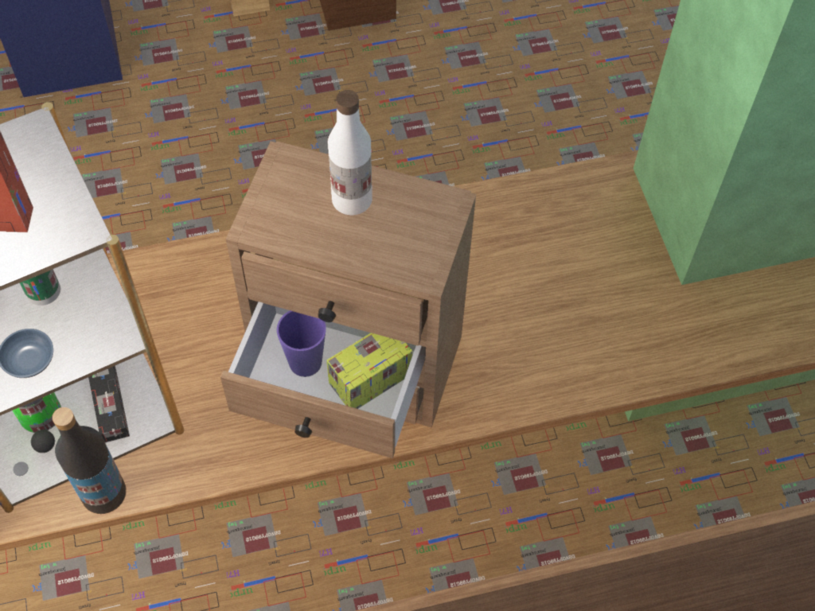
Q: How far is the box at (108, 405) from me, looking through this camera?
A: Approximately 2.12 metres.
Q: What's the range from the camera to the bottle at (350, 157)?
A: Approximately 1.72 metres.
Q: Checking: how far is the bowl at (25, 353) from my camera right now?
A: Approximately 1.87 metres.
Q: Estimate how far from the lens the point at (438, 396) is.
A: Approximately 2.13 metres.
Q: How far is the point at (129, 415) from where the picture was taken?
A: Approximately 2.15 metres.
